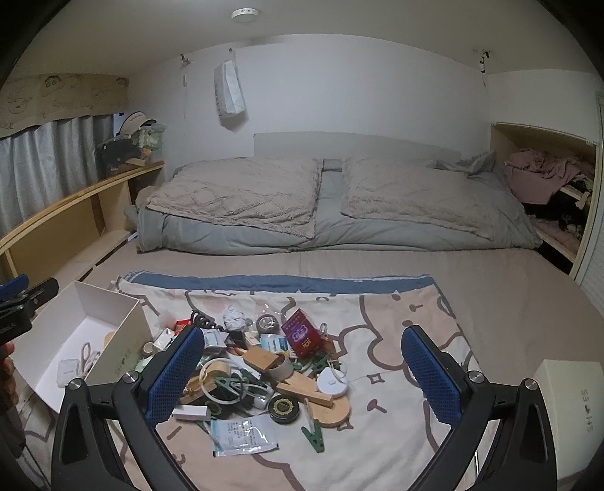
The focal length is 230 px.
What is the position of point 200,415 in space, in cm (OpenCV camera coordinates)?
(-13.3, 20.3, 22.5)

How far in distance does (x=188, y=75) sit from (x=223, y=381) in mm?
1042

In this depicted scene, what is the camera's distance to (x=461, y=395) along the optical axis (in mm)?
53

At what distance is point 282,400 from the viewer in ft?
0.855

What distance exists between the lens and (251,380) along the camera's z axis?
0.879ft

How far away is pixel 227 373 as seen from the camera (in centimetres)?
26.4

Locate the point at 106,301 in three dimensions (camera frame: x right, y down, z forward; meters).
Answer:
(-0.365, 0.082, 0.307)

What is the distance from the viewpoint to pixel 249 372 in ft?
0.899

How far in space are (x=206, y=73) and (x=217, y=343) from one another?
0.971 metres

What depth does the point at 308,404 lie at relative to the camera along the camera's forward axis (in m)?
0.254

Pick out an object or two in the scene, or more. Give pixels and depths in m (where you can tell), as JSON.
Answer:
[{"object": "red box", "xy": [302, 334]}, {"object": "white box lid", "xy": [570, 400]}, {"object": "patterned cloth", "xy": [396, 321]}, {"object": "folded grey duvet", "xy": [332, 204]}, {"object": "black round tin", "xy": [284, 408], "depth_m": 0.253}]

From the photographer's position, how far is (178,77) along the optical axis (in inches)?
24.47

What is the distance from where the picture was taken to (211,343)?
0.297 m

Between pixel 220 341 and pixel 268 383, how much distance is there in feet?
0.302

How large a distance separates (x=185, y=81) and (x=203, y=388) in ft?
3.396
